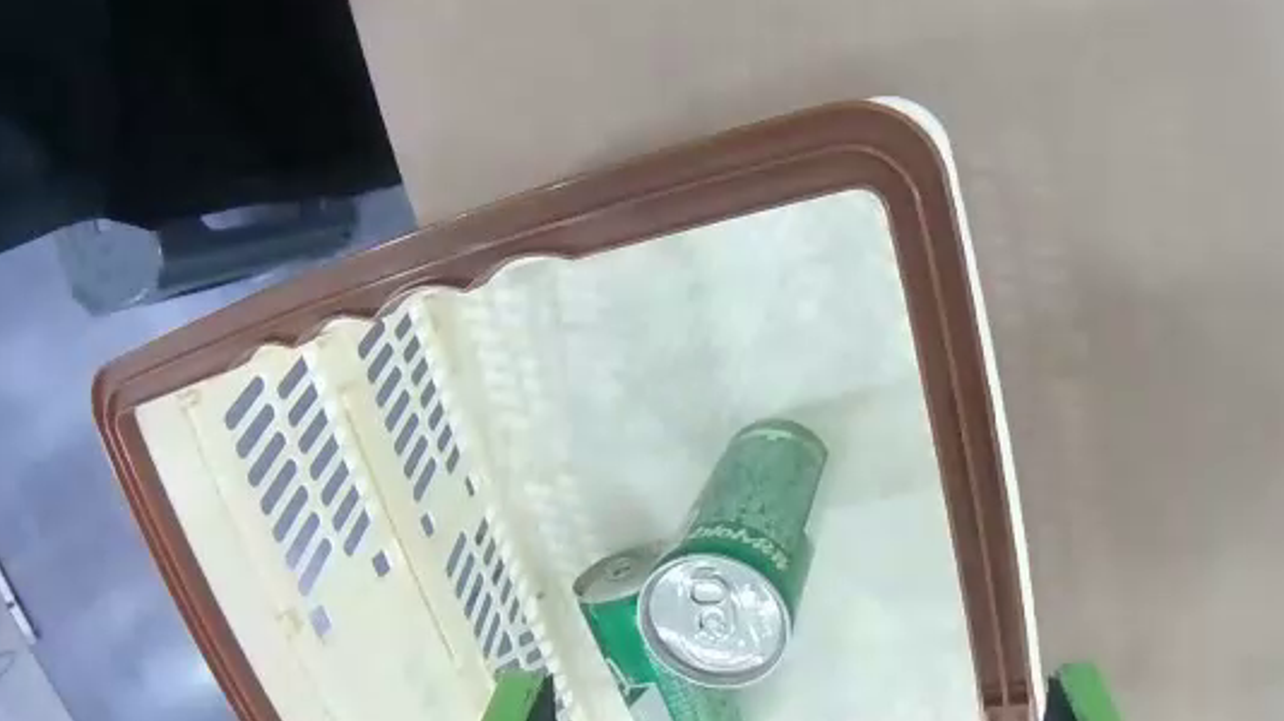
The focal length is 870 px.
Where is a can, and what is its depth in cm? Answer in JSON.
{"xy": [722, 592], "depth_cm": 27.9}
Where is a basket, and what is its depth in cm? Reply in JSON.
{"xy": [376, 460], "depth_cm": 34.6}
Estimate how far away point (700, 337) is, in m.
0.39
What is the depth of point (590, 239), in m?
0.17
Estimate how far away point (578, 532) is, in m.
0.44
